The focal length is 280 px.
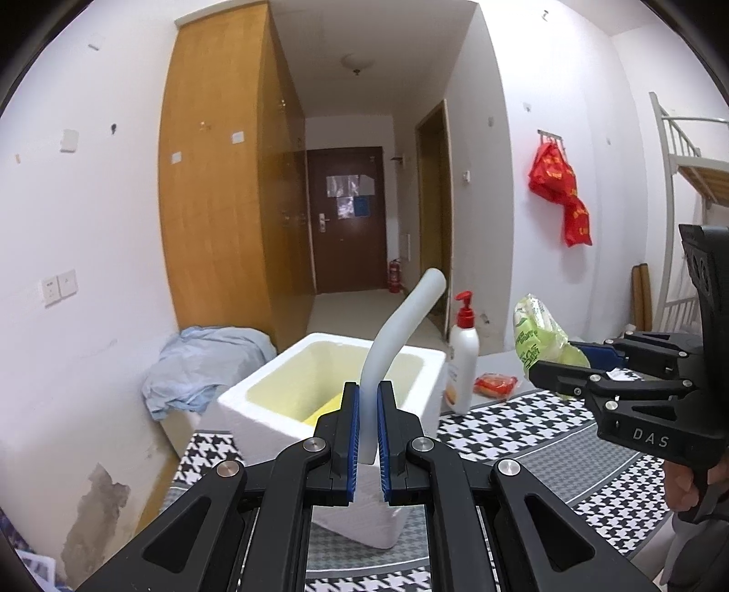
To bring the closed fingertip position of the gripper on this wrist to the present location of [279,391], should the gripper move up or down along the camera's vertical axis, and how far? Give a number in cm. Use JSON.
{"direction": "down", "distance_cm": 4.9}

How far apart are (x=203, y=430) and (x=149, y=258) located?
1142 millimetres

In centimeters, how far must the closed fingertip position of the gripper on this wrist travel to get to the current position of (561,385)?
11.6

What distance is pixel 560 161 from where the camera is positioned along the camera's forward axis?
104.7 centimetres

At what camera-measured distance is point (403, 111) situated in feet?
8.93

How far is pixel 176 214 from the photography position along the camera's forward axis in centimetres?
113.9

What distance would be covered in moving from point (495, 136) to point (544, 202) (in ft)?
1.51

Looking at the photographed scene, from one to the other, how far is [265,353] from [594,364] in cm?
136.3

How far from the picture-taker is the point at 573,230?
121.5 centimetres

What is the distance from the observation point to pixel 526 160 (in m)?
1.13

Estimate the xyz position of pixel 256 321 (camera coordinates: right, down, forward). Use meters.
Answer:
(-0.579, 0.028, 1.392)

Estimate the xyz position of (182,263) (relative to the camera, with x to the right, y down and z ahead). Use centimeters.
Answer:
(-97.2, -27.9, 123.1)

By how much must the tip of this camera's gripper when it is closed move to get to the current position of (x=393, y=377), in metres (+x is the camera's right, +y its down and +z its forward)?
(0.032, 0.038, 0.195)

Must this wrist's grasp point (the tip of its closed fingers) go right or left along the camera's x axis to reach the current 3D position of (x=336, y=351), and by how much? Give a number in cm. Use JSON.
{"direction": "left", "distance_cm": 3.8}

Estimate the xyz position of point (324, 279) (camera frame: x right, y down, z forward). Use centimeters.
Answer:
(-60.1, -51.5, 391.1)

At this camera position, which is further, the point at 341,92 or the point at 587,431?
the point at 341,92

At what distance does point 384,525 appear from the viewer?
19.5cm

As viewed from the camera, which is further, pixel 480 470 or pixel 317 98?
pixel 317 98

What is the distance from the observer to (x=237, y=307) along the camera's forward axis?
1.35 m

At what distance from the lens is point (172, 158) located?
1.03 metres

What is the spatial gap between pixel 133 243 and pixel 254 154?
71.6 cm

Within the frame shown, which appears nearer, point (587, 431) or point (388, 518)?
point (388, 518)

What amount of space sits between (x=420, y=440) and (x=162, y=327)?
5.044 feet

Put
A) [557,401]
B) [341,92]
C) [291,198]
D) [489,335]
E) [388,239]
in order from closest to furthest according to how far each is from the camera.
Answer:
[557,401]
[489,335]
[291,198]
[341,92]
[388,239]

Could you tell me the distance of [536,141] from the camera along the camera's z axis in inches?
43.16

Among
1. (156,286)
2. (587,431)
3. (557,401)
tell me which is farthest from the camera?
(156,286)

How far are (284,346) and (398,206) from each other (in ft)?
8.94
